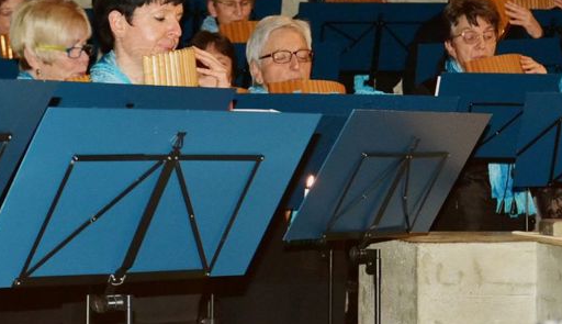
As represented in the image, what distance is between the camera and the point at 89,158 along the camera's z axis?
126 inches

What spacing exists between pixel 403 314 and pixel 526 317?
40 cm

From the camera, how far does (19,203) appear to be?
3.17 meters

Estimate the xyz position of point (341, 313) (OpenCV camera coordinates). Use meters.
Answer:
(0.22, 0.55, 5.29)

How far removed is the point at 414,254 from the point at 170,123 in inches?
55.0

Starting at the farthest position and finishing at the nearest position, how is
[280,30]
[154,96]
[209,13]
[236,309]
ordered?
[209,13] > [280,30] > [236,309] > [154,96]

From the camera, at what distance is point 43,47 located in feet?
16.5

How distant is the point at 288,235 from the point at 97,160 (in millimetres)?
1045

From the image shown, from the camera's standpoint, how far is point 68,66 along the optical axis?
5.03m

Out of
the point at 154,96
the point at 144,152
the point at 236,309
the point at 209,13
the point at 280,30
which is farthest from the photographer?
the point at 209,13

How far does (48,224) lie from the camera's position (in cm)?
325

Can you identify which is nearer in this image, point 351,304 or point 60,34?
point 60,34

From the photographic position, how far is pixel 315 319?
16.6 ft

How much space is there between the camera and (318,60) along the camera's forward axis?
6.77 meters

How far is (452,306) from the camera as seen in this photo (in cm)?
444

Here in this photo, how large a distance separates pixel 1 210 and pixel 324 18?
4.45 m

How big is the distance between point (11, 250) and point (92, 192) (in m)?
0.22

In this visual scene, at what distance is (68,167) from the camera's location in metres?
3.17

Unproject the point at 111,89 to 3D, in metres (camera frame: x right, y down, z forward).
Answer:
(-0.45, -0.19, 3.82)

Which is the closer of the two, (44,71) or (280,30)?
(44,71)

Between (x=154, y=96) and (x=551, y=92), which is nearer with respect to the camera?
(x=154, y=96)

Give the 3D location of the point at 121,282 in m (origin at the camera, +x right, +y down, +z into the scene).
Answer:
(-0.38, 0.29, 3.46)

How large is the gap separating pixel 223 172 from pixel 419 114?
0.86 metres
